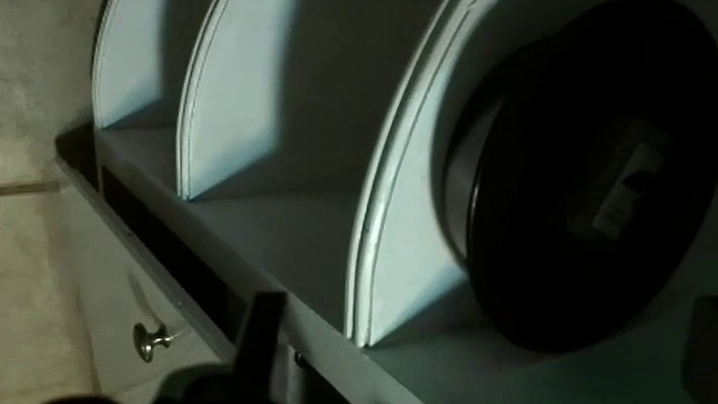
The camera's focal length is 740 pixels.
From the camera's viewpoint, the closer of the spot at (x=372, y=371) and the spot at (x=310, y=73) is the spot at (x=372, y=371).
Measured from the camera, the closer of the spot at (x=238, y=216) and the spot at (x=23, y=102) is the spot at (x=238, y=216).
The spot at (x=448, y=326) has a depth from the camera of 40.7 centimetres.
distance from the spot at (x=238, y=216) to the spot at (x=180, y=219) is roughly 6.2 centimetres
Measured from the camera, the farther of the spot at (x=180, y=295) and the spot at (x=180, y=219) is the spot at (x=180, y=219).
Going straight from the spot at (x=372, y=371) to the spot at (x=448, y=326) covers 5.5 centimetres.
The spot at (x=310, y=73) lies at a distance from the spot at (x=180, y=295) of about 21.6 centimetres.
